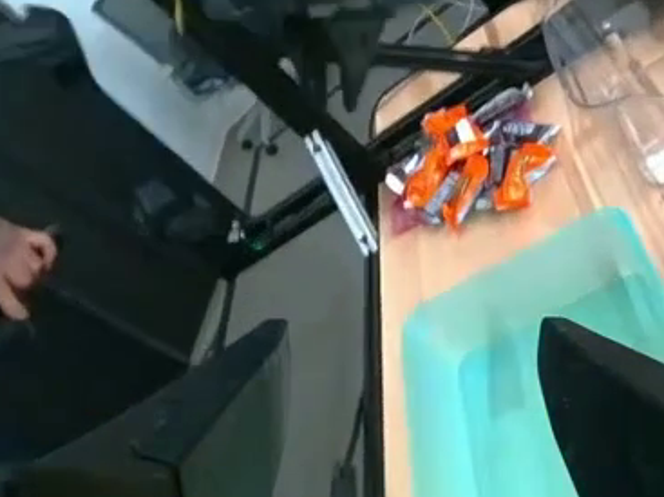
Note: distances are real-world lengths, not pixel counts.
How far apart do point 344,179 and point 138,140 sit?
88.29 inches

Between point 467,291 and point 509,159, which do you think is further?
point 509,159

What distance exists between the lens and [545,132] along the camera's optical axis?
56.2cm

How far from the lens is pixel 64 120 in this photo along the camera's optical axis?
2445 millimetres

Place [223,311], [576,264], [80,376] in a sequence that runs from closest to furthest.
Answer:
[576,264], [80,376], [223,311]

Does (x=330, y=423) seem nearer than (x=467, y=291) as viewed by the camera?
No

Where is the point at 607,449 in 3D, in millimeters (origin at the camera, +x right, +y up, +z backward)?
(39, -28, -80)

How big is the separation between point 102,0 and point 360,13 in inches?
127.65

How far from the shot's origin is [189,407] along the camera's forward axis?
2.83 inches

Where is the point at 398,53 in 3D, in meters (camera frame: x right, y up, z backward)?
(0.072, 0.208, -0.618)

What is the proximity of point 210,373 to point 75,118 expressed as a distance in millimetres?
2678

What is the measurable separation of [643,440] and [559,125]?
0.542 m

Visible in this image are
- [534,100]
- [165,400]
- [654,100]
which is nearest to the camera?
[165,400]

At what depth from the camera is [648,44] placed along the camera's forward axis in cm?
53.2

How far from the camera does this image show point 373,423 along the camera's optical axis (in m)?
0.515

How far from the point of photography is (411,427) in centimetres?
41.4

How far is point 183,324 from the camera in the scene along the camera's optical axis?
2.620 m

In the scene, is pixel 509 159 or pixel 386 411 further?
pixel 509 159

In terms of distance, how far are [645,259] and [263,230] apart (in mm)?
571

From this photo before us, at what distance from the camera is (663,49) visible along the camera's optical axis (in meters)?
0.514

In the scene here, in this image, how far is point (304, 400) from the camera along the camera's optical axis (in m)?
0.606

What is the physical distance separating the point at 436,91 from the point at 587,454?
696 millimetres

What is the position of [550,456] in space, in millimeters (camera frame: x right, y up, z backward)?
(148, -140, -387)
